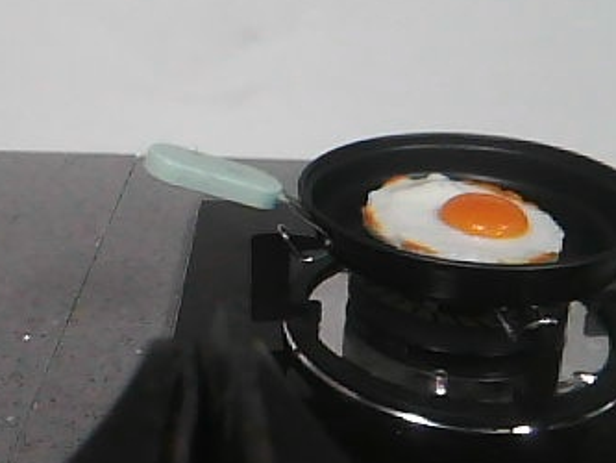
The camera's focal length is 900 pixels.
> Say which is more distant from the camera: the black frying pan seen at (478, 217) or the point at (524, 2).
The point at (524, 2).
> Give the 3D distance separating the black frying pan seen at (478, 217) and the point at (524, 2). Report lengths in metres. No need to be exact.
0.30 metres.
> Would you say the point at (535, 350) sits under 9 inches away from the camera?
No.
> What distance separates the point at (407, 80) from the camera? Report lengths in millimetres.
722 millimetres.
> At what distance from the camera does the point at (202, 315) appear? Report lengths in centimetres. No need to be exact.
50 centimetres.
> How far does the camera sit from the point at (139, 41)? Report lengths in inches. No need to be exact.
28 inches.
